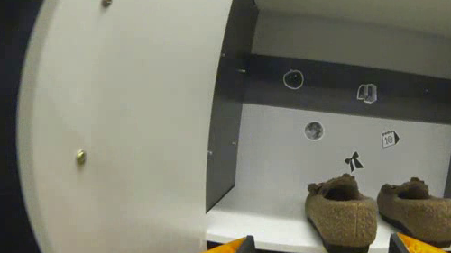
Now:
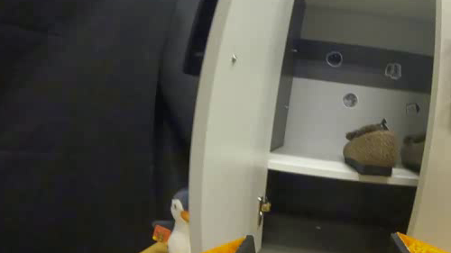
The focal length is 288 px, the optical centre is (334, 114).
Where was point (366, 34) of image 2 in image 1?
[334, 47]
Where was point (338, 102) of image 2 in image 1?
[299, 133]
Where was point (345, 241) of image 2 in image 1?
out of view
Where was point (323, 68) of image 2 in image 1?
[280, 92]
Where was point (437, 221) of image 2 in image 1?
out of view
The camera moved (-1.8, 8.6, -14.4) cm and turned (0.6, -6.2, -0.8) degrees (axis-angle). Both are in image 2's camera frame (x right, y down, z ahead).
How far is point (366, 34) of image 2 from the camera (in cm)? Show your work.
Match in image 1: (334, 47)
Lens distortion: too large to triangulate
Depth by eye ≈ 74.7 cm
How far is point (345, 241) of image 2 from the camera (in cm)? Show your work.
Match in image 1: out of view, so can't triangulate
Depth by eye ≈ 54.5 cm
